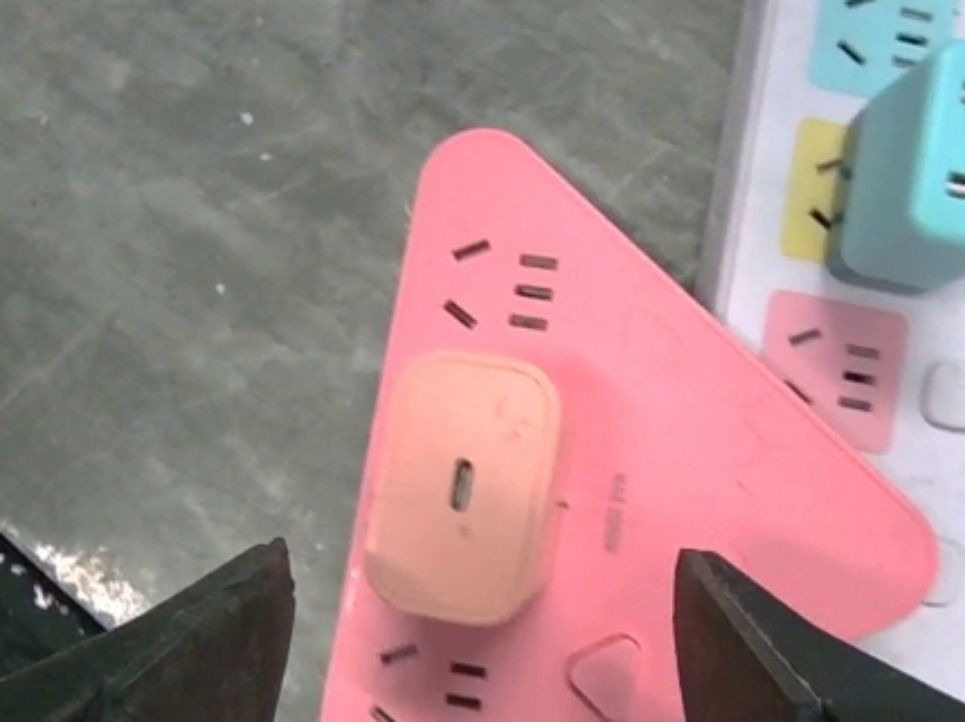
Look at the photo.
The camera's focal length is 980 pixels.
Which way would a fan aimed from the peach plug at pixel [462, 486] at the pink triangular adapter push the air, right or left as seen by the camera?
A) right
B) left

A

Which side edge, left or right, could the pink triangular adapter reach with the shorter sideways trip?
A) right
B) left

A

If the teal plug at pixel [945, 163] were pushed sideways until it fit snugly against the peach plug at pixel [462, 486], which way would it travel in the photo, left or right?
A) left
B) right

A

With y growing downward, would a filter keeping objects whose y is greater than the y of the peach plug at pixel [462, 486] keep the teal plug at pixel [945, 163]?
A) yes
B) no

B

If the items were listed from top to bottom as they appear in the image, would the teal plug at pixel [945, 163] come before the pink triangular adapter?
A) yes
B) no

A

